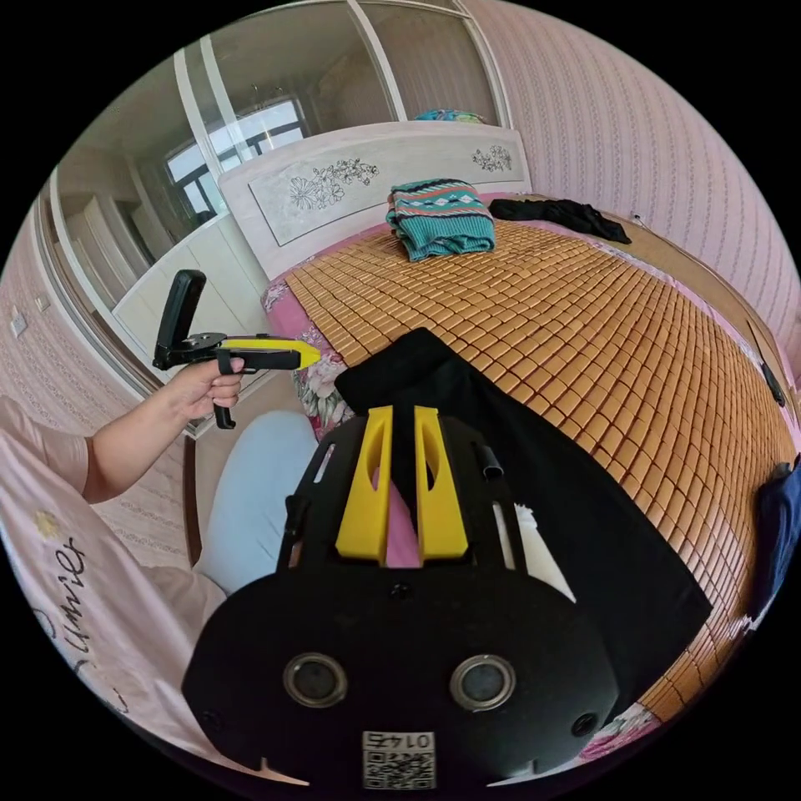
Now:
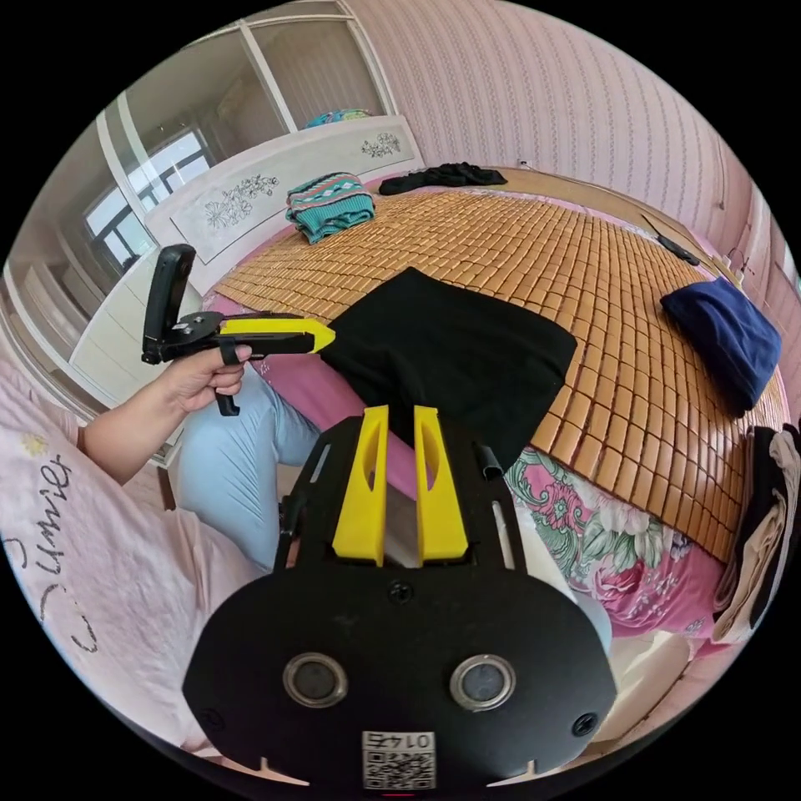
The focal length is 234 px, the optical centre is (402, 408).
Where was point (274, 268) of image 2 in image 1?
[359, 280]
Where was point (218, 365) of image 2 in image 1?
moved
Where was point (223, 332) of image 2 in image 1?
moved
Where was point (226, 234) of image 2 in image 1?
[309, 218]
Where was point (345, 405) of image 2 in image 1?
hidden
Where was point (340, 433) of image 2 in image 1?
on the gripper
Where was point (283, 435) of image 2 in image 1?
hidden
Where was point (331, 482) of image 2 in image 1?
on the gripper
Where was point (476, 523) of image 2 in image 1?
on the gripper
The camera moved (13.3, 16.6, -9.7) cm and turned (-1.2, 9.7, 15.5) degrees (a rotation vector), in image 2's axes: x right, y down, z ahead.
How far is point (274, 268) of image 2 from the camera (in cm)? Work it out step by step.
Same point in image 1: (359, 280)
Lens distortion: too large to triangulate
Depth: about 64.5 cm
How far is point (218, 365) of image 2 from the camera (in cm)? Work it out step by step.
Same point in image 1: it moved, so can't triangulate
Depth: about 18.4 cm
